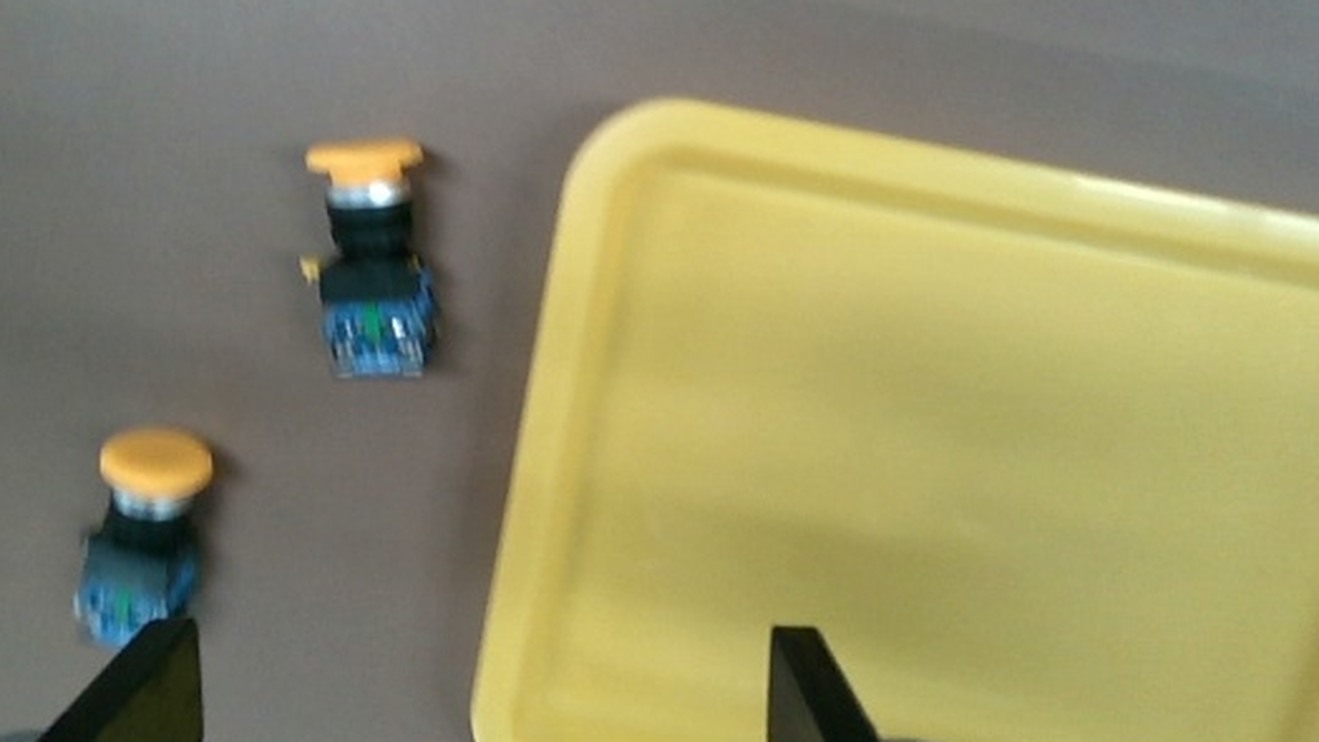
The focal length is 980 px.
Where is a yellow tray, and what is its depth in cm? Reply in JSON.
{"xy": [1010, 423], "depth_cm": 35.0}
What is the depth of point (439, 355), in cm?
36.3
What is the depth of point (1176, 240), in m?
0.31
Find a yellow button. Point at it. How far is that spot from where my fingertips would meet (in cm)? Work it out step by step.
Where the fingertips would meet: at (496, 650), depth ~ 16.4 cm
Yellow button: at (159, 461), depth ~ 35.6 cm
Ahead = object depth - fingertip depth = 35.6 - 16.4 = 19.2 cm
Right of the fingertips ~ -13.6 cm
Down from the fingertips ~ 0.1 cm
Distance = sqrt(ahead**2 + right**2 + down**2) = sqrt(19.2**2 + (-13.6)**2 + 0.1**2) = 23.5 cm
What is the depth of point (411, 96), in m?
0.34
